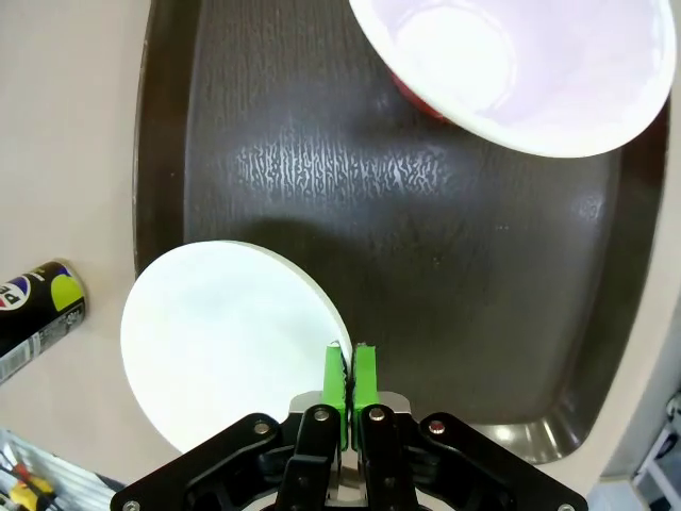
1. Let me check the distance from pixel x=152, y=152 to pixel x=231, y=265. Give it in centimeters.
Taking depth into account, pixel x=152, y=152 and pixel x=231, y=265 are 8.6 centimeters apart.
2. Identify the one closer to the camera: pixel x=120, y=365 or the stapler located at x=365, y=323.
I can't see the stapler here.
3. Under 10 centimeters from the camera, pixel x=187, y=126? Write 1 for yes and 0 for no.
0
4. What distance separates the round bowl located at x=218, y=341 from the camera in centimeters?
The round bowl located at x=218, y=341 sits 17.1 centimeters from the camera.
